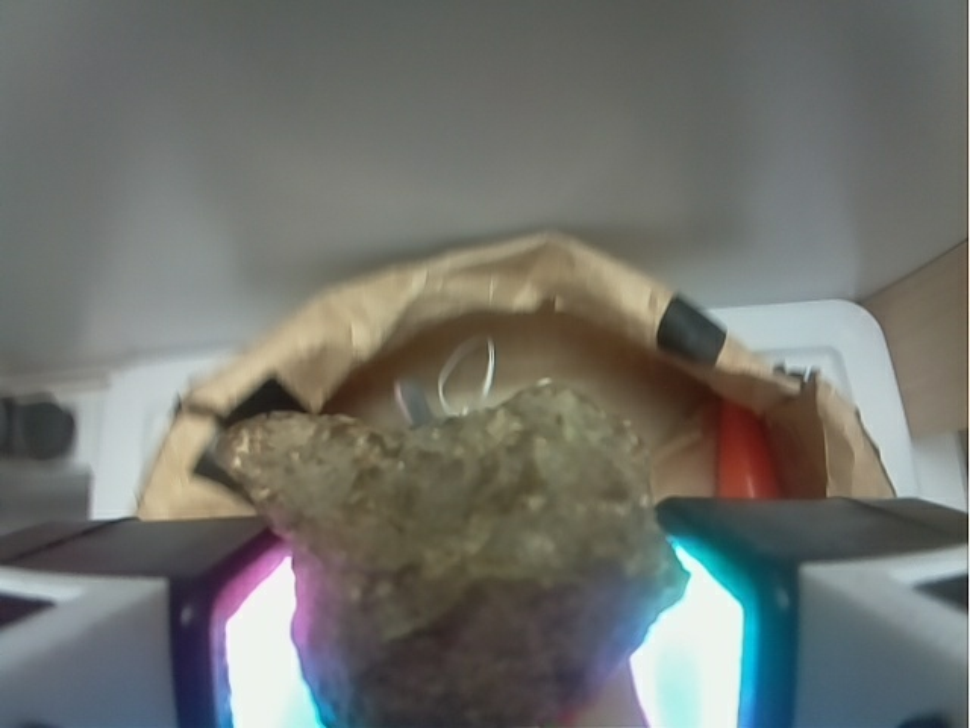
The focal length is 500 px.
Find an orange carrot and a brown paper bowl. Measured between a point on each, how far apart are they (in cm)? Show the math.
Orange carrot: at (744, 446), depth ≈ 21.8 cm
Brown paper bowl: at (379, 313), depth ≈ 15.8 cm
Gap across the image ≈ 16.1 cm
Depth gap = 21.8 − 15.8 = 6.0 cm
Straight-line distance = √(gap across the image² + depth gap²) = √(16.1² + 6.0²) = 17.2 cm
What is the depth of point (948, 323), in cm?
20.3
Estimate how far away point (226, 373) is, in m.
0.15
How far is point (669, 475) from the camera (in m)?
0.23
